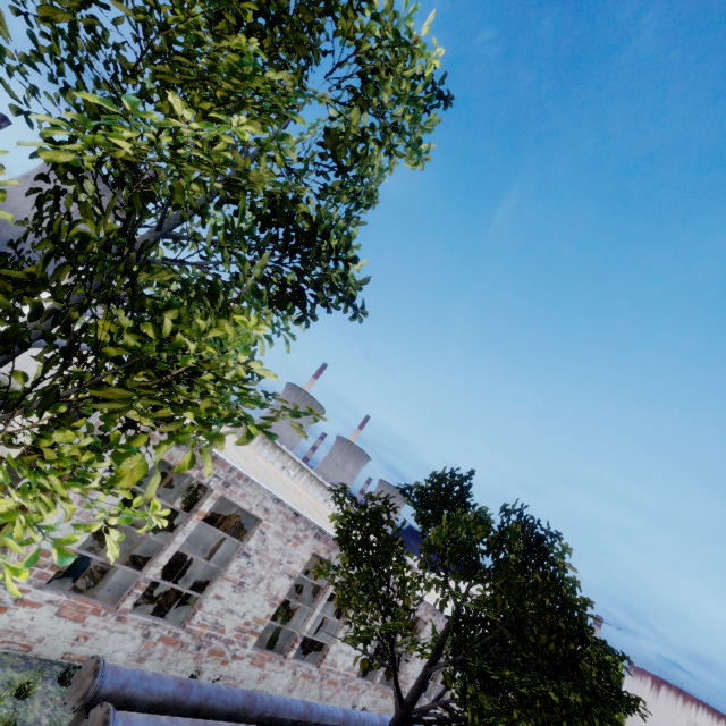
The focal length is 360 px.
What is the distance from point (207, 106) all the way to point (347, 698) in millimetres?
19261

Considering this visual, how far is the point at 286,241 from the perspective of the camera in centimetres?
436

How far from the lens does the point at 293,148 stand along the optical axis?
6082 mm

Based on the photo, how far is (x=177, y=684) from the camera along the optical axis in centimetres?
719

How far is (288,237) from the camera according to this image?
13.1ft

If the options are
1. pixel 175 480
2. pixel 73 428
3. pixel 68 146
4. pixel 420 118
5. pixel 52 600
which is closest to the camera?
pixel 68 146

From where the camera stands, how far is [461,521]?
24.5 ft

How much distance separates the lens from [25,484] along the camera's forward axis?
6.63ft

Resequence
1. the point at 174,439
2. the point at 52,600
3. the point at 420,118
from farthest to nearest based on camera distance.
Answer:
the point at 52,600 → the point at 420,118 → the point at 174,439

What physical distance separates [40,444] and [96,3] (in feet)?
10.5

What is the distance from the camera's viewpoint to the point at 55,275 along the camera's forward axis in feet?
5.04

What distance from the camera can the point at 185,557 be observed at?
1752cm

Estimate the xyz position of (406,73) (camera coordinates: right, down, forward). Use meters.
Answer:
(0.58, -3.83, 4.80)

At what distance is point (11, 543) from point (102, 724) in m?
6.41

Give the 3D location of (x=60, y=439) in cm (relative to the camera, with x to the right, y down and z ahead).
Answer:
(-261, 66, 313)

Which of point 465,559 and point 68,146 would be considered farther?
point 465,559

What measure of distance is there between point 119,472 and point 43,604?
26.3 ft

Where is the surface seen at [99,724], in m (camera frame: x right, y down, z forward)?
(-3.97, 5.44, 5.46)

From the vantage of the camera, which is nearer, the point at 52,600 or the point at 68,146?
the point at 68,146

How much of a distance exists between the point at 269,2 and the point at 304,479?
39.9 m

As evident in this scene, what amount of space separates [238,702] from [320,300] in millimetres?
9455

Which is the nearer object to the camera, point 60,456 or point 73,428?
point 60,456

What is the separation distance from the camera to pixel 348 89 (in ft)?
17.0
